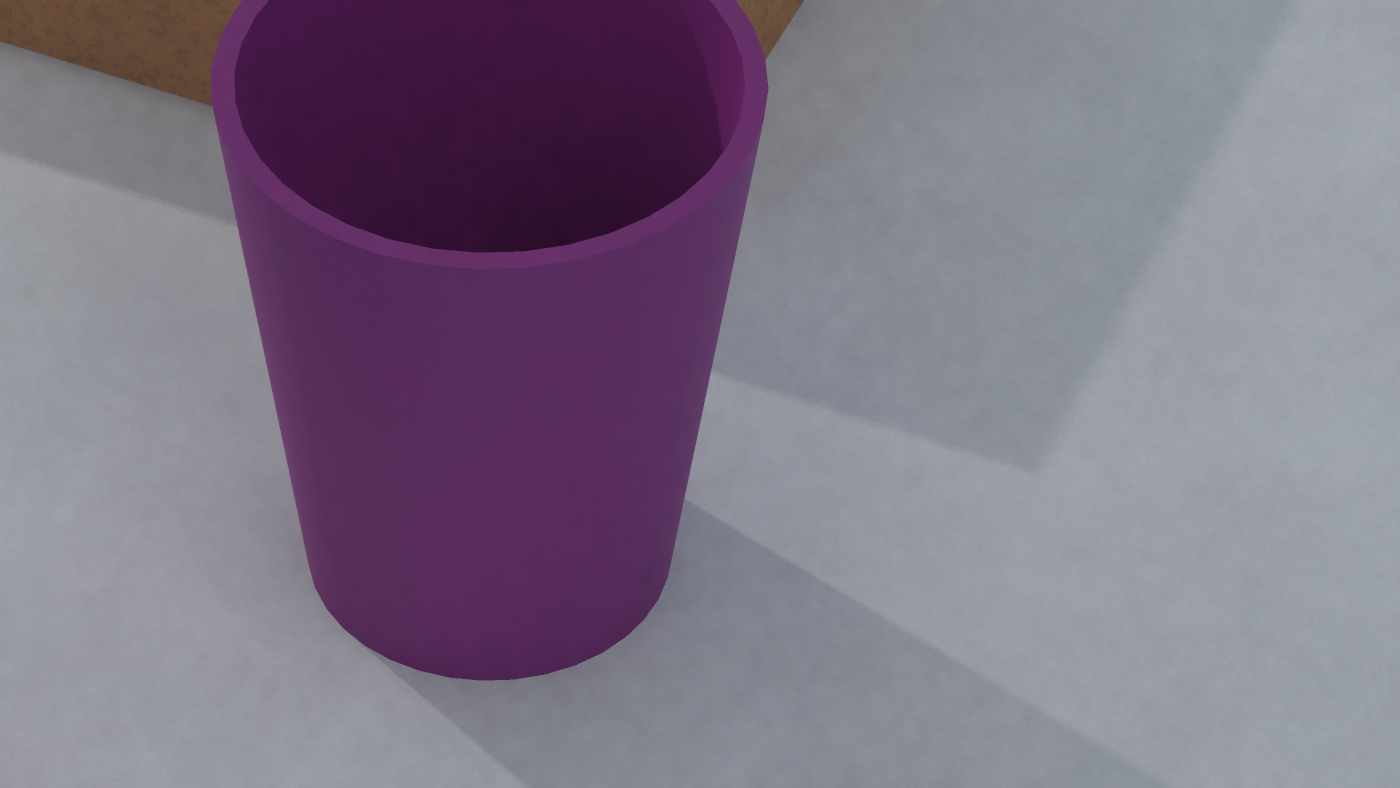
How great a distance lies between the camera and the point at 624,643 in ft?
2.811

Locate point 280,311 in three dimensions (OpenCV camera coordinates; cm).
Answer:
(-5.4, -1.1, 81.1)

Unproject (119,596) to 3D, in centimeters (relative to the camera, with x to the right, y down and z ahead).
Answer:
(-7.9, 2.8, 86.1)

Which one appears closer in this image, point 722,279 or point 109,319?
point 722,279

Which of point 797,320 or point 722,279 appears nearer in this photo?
point 722,279

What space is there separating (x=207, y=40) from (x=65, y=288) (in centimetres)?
4.6

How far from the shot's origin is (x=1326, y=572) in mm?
870

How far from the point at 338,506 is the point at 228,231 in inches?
3.61

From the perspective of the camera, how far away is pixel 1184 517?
877 millimetres

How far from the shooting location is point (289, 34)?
827 mm

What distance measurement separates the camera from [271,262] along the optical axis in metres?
0.804

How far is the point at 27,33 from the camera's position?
36.97 inches

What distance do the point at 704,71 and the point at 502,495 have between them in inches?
2.44

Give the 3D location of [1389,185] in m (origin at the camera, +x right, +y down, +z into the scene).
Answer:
(0.102, -0.031, 0.928)

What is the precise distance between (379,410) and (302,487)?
0.035 meters

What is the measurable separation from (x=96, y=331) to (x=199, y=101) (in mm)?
50

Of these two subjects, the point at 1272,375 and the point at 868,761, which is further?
the point at 1272,375

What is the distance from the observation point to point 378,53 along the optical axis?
841mm

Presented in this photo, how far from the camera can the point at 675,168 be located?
2.760 feet

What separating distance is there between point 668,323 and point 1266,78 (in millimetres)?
168

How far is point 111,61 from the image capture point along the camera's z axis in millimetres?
936
